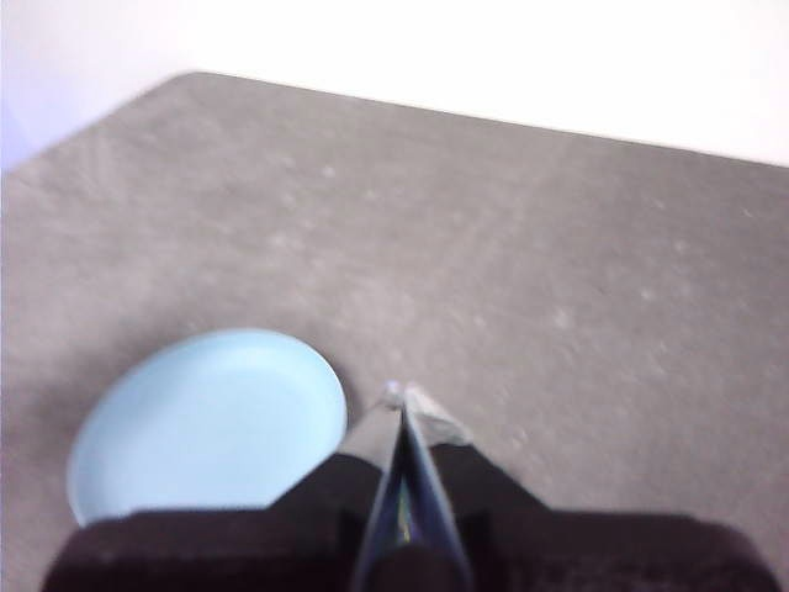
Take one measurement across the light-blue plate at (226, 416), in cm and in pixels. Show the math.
Actual size: about 21.0 cm
Edges: (78, 435), (345, 408)
Apparent size = sqrt((345 - 78)^2 + (435 - 408)^2) = 268 px
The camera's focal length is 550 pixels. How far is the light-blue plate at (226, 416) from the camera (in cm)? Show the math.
Depth = focal length * actual size / apparent size = 550 * 21.0 / 268 = 43.1 cm
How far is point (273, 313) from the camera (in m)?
0.541
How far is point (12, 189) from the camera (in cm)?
73.9
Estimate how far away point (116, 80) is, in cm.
98.0
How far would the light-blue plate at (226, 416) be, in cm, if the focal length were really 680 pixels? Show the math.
Depth = focal length * actual size / apparent size = 680 * 21.0 / 268 = 53.3 cm
